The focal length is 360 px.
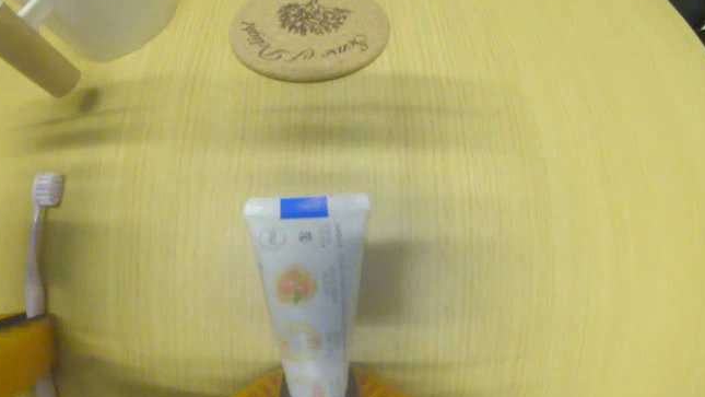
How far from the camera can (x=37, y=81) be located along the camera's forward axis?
11.6 cm

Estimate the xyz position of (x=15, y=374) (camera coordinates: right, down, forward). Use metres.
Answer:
(-0.147, 0.081, 0.085)

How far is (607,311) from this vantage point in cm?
14.4

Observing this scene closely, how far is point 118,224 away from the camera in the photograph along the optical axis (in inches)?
5.75

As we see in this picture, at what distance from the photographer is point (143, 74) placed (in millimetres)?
172

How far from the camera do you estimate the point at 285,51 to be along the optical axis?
172 mm

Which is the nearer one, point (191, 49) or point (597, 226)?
point (597, 226)

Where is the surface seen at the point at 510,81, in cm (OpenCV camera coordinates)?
(8.9, -7.6, 17.9)

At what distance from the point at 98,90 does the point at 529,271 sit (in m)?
0.257

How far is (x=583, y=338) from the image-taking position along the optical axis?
13.9cm

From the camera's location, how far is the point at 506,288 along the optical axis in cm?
14.5

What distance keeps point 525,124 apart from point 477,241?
77 millimetres

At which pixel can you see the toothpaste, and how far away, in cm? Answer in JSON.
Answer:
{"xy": [307, 306], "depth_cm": 10.4}

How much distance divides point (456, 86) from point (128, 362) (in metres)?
0.223

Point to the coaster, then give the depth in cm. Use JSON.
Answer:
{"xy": [309, 31], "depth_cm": 17.7}

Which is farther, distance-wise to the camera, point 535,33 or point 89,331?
point 535,33

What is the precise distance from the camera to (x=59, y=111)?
16.5 cm

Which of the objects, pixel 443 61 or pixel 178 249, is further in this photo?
pixel 443 61

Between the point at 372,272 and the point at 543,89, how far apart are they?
153 mm
